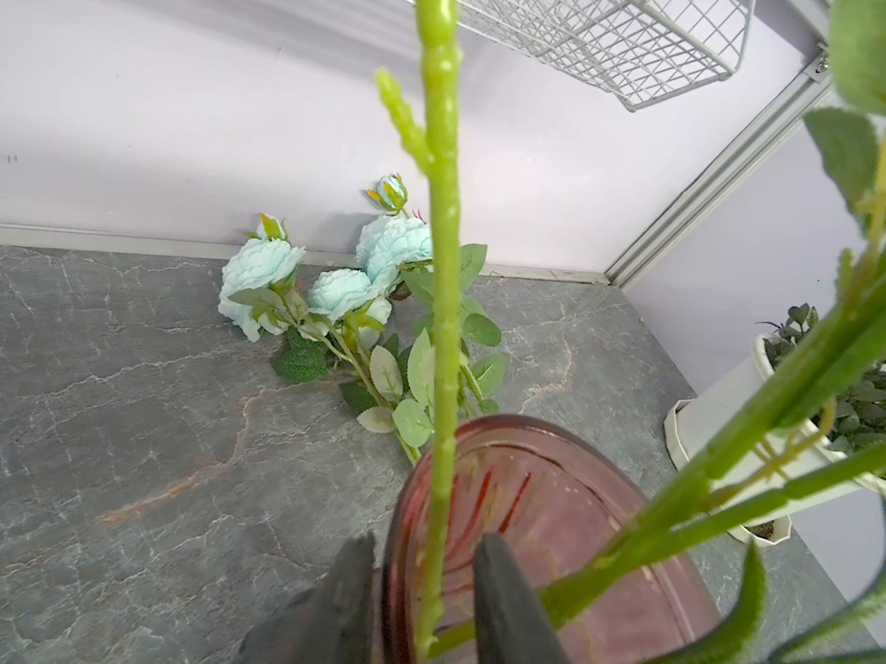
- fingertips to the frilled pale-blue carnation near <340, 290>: 280 mm
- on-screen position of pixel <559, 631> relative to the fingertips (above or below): below
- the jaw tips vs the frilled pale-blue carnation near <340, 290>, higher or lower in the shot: lower
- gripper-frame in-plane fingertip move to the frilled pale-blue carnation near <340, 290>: left: 55 mm; down: 69 mm
